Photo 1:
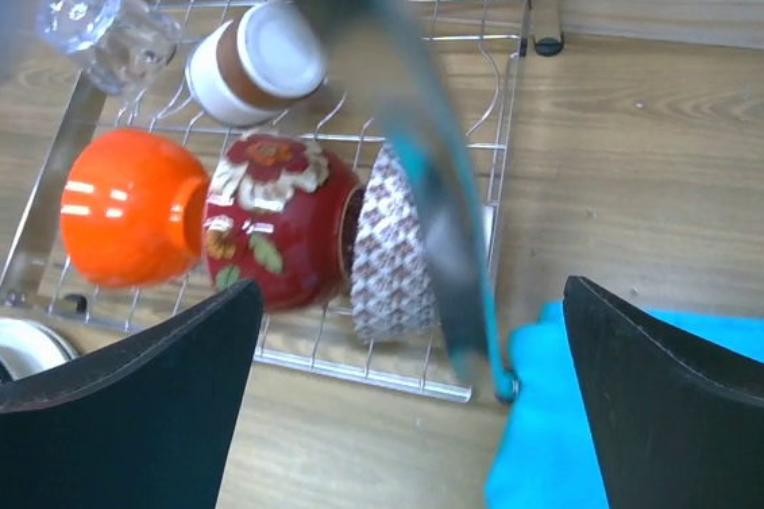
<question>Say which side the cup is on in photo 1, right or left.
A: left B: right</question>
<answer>A</answer>
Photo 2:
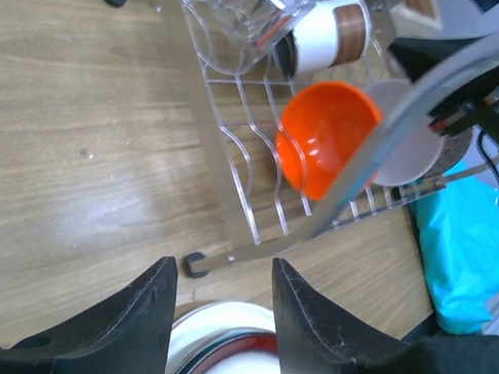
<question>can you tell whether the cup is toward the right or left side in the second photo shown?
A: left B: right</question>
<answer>B</answer>
